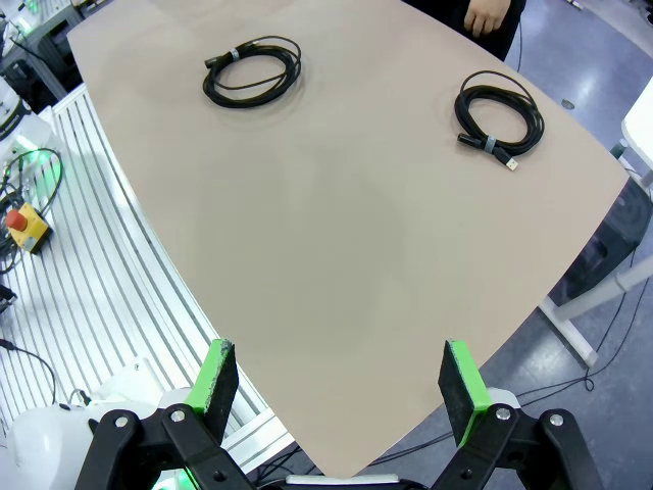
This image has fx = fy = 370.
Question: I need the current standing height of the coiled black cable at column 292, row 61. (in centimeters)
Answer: approx. 1.7 centimeters

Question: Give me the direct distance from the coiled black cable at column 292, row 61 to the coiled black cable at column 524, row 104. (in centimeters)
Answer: approx. 36.4 centimeters

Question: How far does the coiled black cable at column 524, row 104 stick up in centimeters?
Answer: approx. 1.9 centimeters

